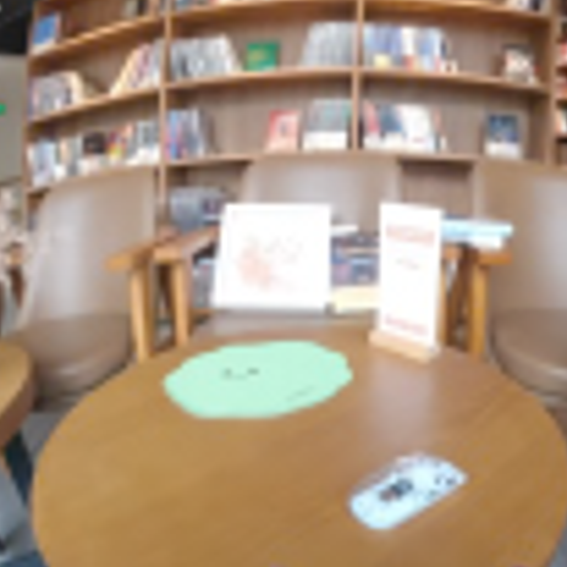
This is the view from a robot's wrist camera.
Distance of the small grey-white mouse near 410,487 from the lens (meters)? 0.39
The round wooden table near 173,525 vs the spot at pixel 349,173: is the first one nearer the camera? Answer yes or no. Yes
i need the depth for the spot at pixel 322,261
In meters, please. 1.25
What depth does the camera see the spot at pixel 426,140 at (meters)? 2.06
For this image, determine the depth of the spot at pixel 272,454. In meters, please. 0.48
